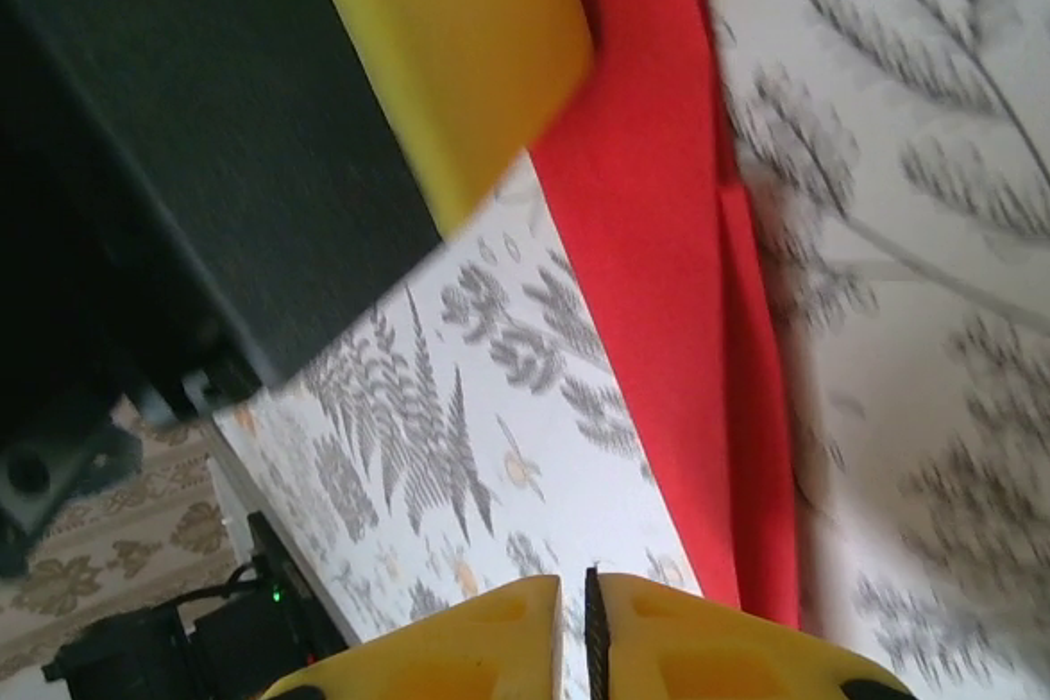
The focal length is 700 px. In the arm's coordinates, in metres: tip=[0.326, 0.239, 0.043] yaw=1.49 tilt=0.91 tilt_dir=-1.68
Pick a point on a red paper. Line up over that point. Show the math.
Red paper: at (655, 231)
Spot straight below the gripper: (725, 515)
Error right in the image ≈ -0.018 m
Error up in the image ≈ 0.043 m
Image right, in the arm's axes = (cos(yaw), sin(yaw)) = (cos(1.49), sin(1.49)) = (0.081, 0.997)
Image up, in the arm's axes = (-sin(yaw), cos(yaw)) = (-0.997, 0.081)
Move = error right × image right + error up × image up = -0.018 × (0.081, 0.997) + 0.043 × (-0.997, 0.081) = (-0.044, -0.014) m
Target = tip + move = (0.326, 0.239) + (-0.044, -0.014) = (0.282, 0.225) m
Length of the move = √((-0.044)² + (-0.014)²) = 0.046 m
Lined up to begin with (within 0.02 m)? 0.046 ≥ 0.02, so no
